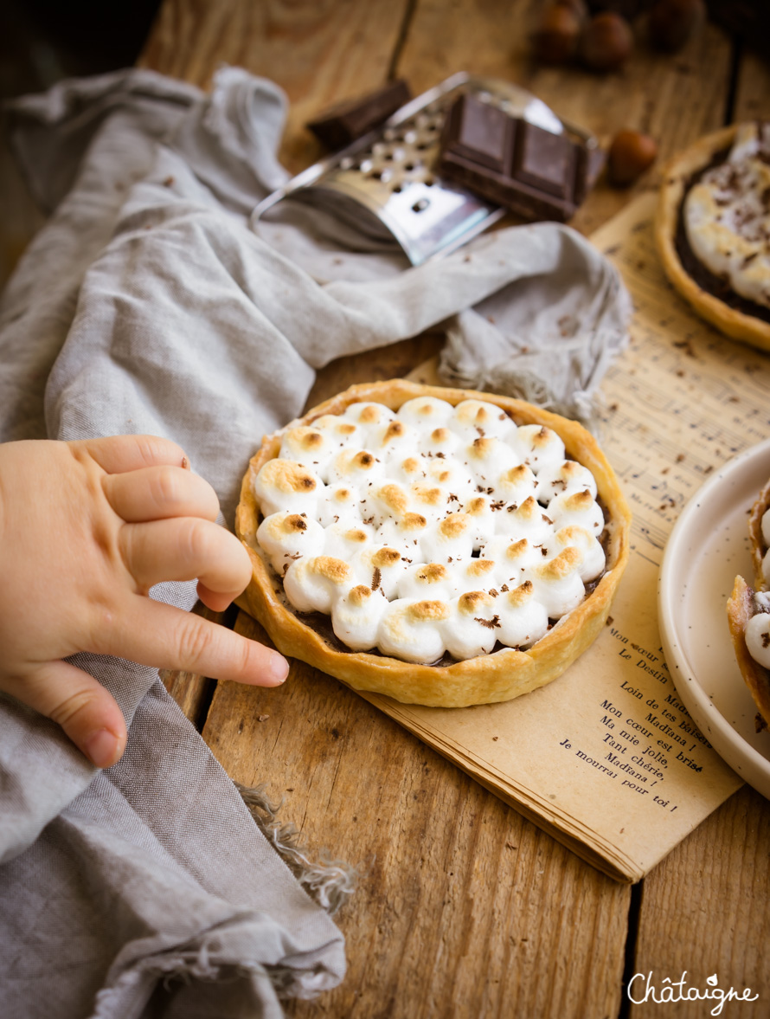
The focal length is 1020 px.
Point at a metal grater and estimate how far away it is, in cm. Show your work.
Position in the image: (411, 174)
Edges: (252, 220), (555, 113)
Apparent size = sqrt((555 - 252)^2 + (220 - 113)^2) = 321 px
Real size ≈ 11.2 cm
Depth = focal length * real size / apparent size = 1020 * 11.2 / 321 = 35.6 cm
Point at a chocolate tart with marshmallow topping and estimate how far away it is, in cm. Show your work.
Position in the image: (434, 541)
Edges: (235, 525), (626, 559)
Apparent size = sqrt((626 - 235)^2 + (559 - 525)^2) = 392 px
Real size ≈ 10.4 cm
Depth = focal length * real size / apparent size = 1020 * 10.4 / 392 = 27.1 cm
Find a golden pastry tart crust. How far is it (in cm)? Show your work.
Position in the image: (452, 675)
Edges: (247, 587), (624, 569)
Apparent size = sqrt((624 - 247)^2 + (587 - 569)^2) = 377 px
Real size ≈ 9.7 cm
Depth = focal length * real size / apparent size = 1020 * 9.7 / 377 = 26.2 cm
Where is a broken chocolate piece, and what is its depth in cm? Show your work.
Position in the image: (516, 161)
Edges: (443, 131), (587, 190)
Apparent size = sqrt((587 - 443)^2 + (190 - 131)^2) = 156 px
Real size ≈ 5.4 cm
Depth = focal length * real size / apparent size = 1020 * 5.4 / 156 = 35.3 cm
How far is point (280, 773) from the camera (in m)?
0.262
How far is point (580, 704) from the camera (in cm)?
27.1
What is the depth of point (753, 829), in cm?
25.8
